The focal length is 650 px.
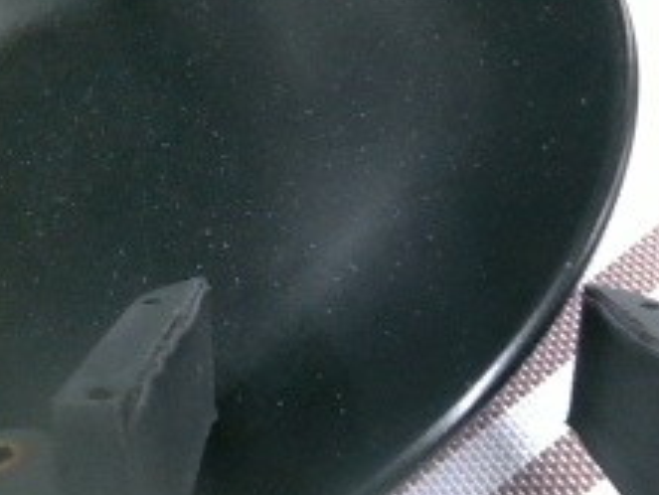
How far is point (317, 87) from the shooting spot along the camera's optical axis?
16.7 cm

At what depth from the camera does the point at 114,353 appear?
0.075 metres

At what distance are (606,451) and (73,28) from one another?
197mm

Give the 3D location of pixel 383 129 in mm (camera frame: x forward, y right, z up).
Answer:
(143, 12, 25)

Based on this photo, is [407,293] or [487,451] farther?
[487,451]

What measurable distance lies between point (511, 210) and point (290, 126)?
0.081 m

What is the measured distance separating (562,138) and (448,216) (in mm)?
21

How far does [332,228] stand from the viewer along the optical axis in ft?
0.423

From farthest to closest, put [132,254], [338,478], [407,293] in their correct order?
[132,254] > [407,293] > [338,478]

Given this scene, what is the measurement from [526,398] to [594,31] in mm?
76

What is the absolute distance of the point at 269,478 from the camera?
0.272ft

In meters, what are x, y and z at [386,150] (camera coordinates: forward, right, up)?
(0.136, 0.012, 0.020)

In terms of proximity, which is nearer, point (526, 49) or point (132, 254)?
point (526, 49)

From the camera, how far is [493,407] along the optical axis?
14.1 centimetres

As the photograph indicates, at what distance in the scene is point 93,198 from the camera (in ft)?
0.568

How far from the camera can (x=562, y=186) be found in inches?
3.60

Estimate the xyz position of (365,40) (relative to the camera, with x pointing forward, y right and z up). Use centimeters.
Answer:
(16.9, 0.9, 5.3)

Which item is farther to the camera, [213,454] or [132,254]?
[132,254]

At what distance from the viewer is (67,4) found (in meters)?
0.216

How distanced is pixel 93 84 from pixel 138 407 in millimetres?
153

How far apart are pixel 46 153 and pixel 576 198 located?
0.151 meters

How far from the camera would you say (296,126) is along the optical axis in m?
0.163

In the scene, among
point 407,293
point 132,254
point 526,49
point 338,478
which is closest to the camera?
point 338,478
